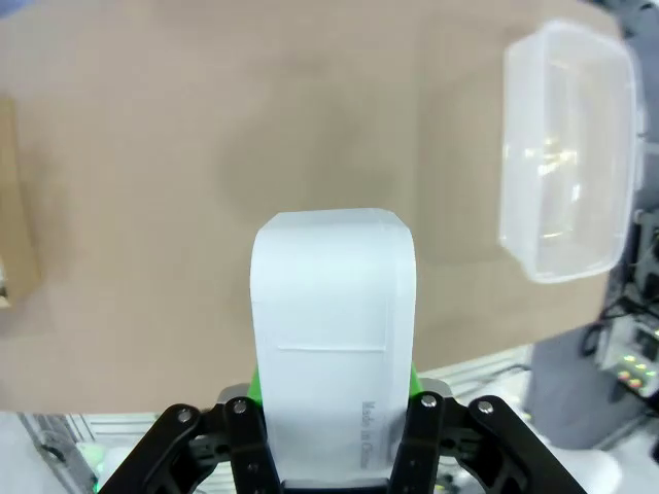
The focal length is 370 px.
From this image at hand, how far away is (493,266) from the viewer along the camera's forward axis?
521 mm

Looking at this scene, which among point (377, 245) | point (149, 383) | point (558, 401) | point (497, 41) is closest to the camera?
point (377, 245)

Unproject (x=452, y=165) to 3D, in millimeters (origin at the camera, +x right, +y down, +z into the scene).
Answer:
(159, -114, 457)

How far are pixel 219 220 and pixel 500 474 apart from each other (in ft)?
1.293

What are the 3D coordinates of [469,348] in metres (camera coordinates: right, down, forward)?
(0.225, 0.153, 0.563)

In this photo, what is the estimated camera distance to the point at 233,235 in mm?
432

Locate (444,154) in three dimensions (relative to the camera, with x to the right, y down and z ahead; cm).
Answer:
(14.6, -12.5, 45.1)

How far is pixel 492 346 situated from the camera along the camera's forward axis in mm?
573

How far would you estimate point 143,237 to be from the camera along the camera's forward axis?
0.410 metres

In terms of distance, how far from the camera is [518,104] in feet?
1.314

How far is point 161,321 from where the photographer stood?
447 millimetres

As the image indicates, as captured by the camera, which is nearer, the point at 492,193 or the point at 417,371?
the point at 492,193

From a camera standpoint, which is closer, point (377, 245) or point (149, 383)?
point (377, 245)

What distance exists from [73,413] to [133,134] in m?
0.442

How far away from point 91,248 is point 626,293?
2633mm

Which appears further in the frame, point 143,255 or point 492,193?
point 492,193

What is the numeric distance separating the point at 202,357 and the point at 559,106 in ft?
2.077

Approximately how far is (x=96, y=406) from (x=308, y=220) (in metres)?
0.557

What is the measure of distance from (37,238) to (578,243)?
795mm

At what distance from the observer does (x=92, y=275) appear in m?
0.409

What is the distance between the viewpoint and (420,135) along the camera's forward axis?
17.18 inches

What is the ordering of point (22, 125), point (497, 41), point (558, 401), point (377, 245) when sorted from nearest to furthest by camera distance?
point (377, 245)
point (22, 125)
point (497, 41)
point (558, 401)

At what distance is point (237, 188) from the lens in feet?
1.365
